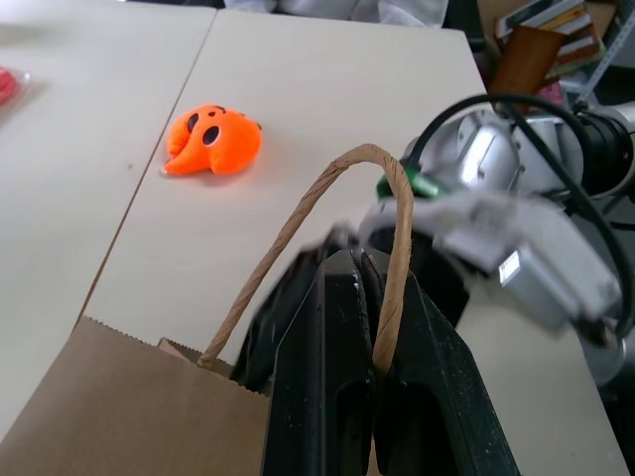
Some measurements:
Find out if the spot at (189, 107) is farther than 0.3 m from the camera
Reply YES or NO. YES
Which lies at a shorter distance from the camera: the spot at (173, 181) or the spot at (619, 174)? The spot at (619, 174) is closer to the camera.
distance camera the spot at (135, 201) 0.350 m.
How far is the spot at (130, 429) from me, looking through this camera? Looks like 0.098 m.
Would you say the spot at (615, 127) lies more than 0.13 m from where the camera is? Reply YES or NO. YES
Please report the distance between the lens and the spot at (491, 168). It's roughly 0.223 m from the lens.
